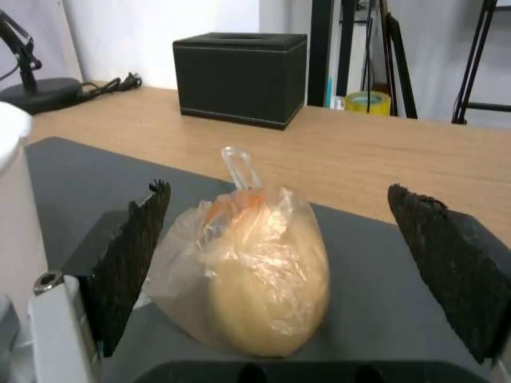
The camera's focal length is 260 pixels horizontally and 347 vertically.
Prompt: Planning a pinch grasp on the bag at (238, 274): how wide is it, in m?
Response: Around 0.105 m across.

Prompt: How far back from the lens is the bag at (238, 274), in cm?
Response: Looks like 14.3 cm.

